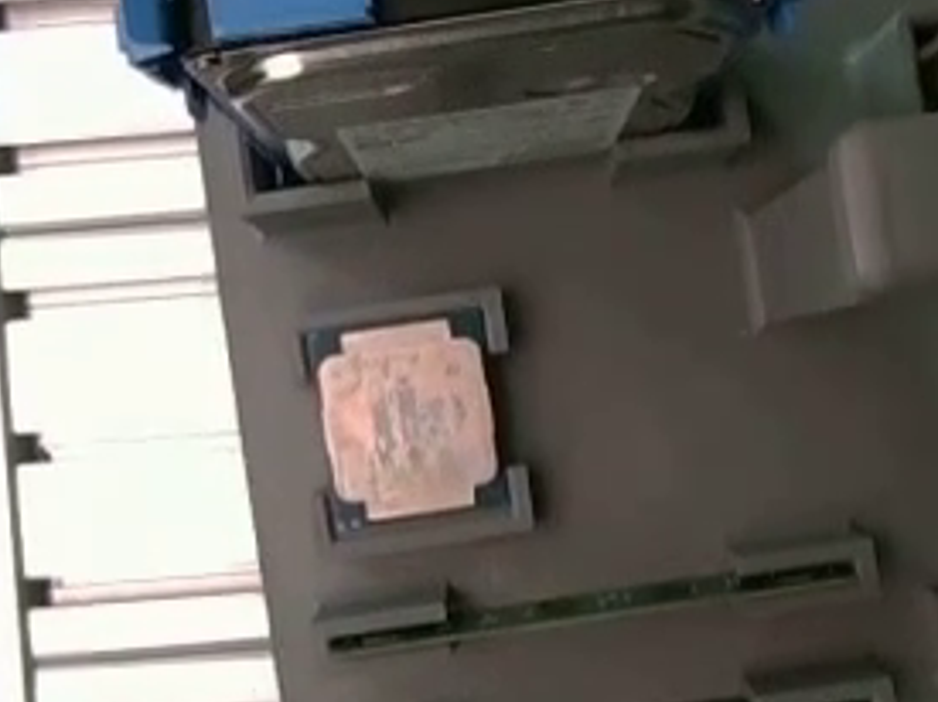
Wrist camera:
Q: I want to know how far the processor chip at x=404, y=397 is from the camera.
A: 34.8 centimetres
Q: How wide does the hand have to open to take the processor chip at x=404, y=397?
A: 4.2 centimetres
